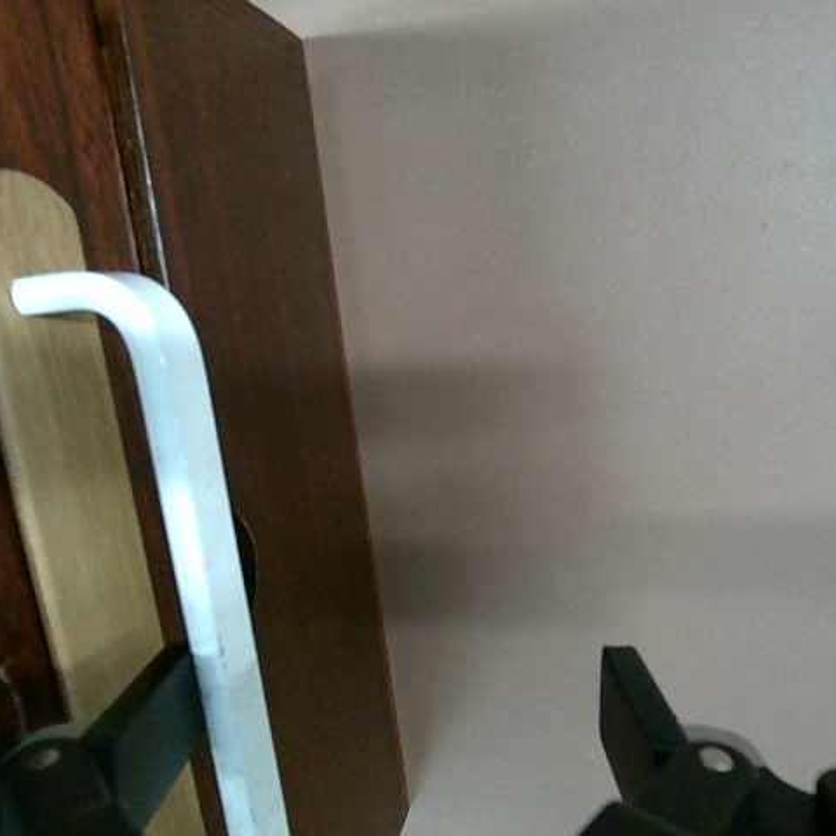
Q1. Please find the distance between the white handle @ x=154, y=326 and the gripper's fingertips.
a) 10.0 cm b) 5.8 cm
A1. a)

